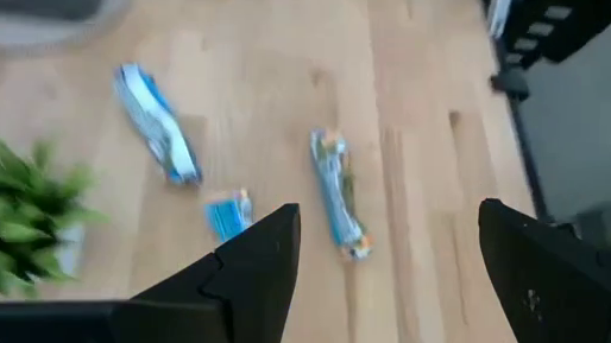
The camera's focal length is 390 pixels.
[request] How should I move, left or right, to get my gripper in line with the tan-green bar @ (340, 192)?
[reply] left
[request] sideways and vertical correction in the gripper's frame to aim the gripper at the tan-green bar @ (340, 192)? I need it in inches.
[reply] left by 0.8, down by 4.5
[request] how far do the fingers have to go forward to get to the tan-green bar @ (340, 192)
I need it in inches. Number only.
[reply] 9.4
